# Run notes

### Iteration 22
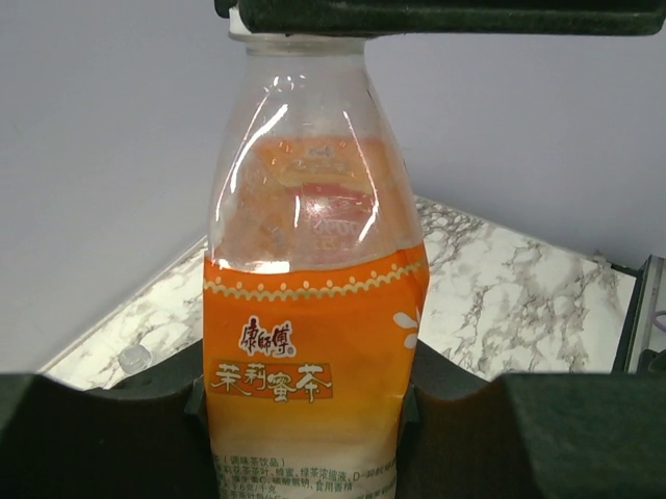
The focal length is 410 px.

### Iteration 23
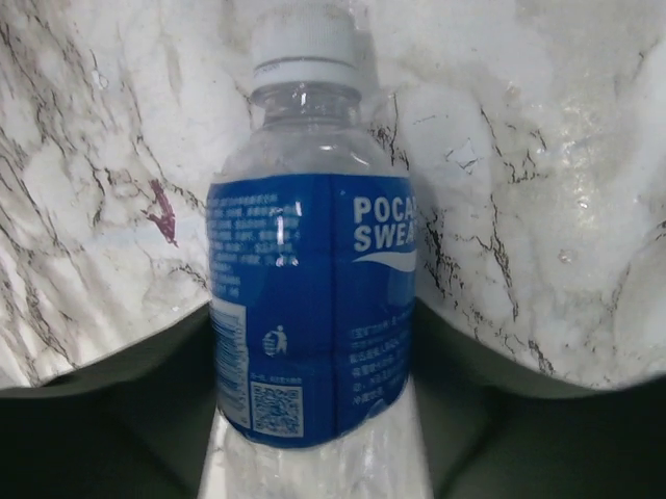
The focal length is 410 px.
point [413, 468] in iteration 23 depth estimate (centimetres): 18.6
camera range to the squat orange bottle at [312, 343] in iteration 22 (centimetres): 7.2
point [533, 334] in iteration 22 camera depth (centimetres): 62.8
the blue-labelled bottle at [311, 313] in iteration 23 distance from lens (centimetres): 9.6
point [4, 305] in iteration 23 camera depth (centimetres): 21.6
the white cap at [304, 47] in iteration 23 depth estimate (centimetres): 10.6
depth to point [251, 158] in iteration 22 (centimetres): 7.6
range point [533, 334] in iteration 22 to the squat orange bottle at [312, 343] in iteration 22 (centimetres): 64.6
